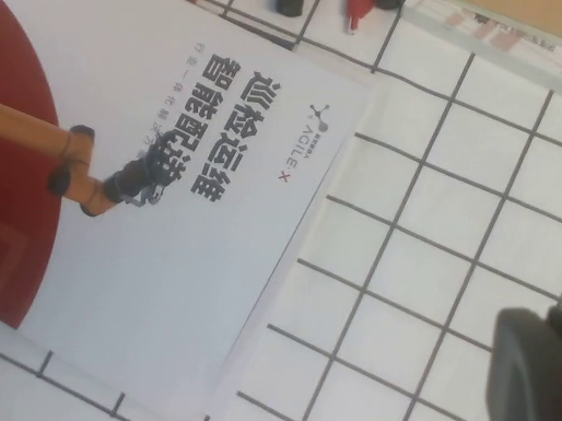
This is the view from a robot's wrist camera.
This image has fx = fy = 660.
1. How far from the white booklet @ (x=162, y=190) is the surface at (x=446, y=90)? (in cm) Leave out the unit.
17.4
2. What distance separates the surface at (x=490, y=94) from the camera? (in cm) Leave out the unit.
38.2
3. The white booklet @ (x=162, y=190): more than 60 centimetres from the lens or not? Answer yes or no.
No.
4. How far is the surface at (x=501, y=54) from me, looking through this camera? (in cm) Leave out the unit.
37.3
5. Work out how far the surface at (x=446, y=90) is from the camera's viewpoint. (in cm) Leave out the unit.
38.5
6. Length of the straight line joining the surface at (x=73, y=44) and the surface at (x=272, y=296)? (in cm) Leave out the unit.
19.6
